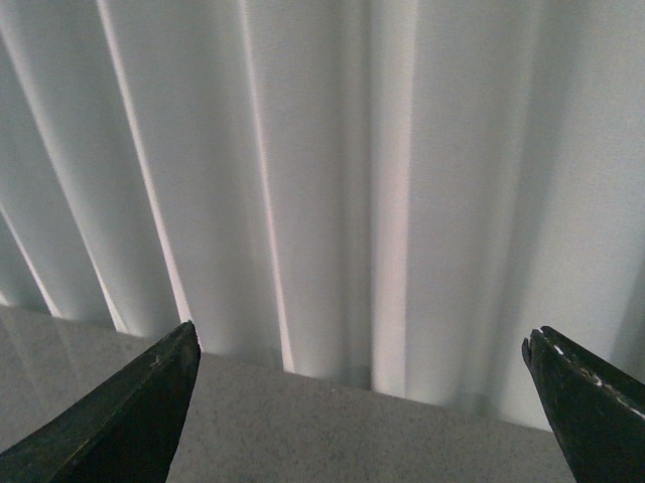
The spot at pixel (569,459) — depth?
8.5 cm.
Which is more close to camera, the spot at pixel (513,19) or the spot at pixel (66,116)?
The spot at pixel (513,19).
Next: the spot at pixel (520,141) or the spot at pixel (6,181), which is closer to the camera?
The spot at pixel (520,141).
